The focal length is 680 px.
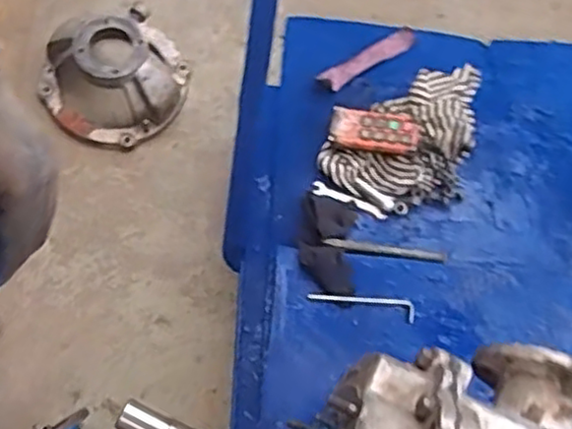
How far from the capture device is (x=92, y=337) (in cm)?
133.1

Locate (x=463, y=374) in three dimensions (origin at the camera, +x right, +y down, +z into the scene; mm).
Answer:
(220, 202, 883)

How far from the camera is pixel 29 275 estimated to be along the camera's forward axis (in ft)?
4.372

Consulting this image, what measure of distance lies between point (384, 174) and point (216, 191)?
1.256 ft

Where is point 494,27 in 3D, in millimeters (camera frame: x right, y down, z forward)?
(491, -446, 1725)

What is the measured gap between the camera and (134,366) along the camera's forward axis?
131.9 cm

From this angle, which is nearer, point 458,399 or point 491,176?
point 458,399

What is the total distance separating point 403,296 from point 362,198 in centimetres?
19.4

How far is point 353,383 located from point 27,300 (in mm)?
758

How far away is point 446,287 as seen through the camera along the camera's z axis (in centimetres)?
122.6

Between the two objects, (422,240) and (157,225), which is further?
(157,225)

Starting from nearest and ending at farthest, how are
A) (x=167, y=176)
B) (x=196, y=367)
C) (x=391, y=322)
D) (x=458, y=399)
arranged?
(x=458, y=399) < (x=391, y=322) < (x=196, y=367) < (x=167, y=176)

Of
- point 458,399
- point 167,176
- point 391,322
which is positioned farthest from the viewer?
point 167,176

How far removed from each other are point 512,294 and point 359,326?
26.7cm

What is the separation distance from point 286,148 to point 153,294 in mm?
408

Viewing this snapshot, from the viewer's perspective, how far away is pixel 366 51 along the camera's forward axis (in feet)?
4.555

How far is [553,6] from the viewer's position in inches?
68.95

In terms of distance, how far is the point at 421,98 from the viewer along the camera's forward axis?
131.7cm

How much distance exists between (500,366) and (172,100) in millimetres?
856

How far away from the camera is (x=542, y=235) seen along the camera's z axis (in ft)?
4.332

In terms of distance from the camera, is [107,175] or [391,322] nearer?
[391,322]

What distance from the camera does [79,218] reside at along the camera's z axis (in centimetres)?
141.2

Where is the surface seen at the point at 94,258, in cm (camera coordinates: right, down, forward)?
(-40.5, 9.2, 139.2)
